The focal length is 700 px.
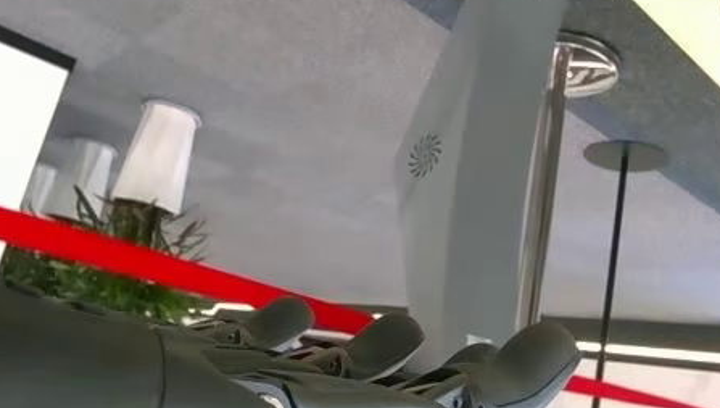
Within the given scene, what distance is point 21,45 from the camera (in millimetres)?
2503

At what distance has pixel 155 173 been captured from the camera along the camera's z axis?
9.256ft

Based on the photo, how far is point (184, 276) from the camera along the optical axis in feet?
3.840

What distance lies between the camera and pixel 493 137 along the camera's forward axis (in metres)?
1.291

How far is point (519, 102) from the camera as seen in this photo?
133.6cm

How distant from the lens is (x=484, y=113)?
1.284m

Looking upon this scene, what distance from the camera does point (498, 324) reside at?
4.104ft

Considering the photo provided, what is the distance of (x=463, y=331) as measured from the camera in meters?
1.205

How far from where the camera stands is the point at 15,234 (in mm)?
1025
